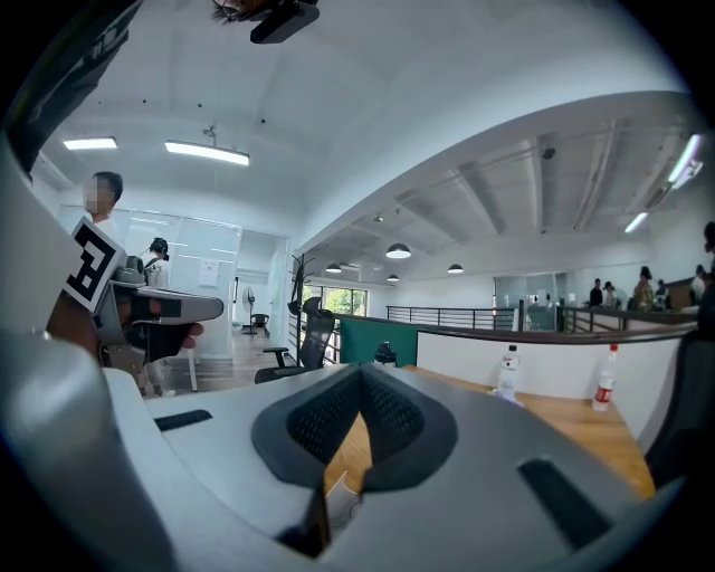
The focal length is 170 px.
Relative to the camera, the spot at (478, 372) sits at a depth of fifty-eight centimetres.
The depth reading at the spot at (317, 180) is two hundred sixty-seven centimetres.
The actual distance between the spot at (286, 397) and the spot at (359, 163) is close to two hundred twelve centimetres.
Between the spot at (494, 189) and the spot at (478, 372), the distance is three hundred sixty-one centimetres.
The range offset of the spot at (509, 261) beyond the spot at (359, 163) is one hundred ninety-two centimetres.
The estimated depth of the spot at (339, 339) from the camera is one hundred thirty-five centimetres.
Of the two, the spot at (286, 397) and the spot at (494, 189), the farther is the spot at (494, 189).
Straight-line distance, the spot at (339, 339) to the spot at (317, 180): two hundred sixty-seven centimetres.
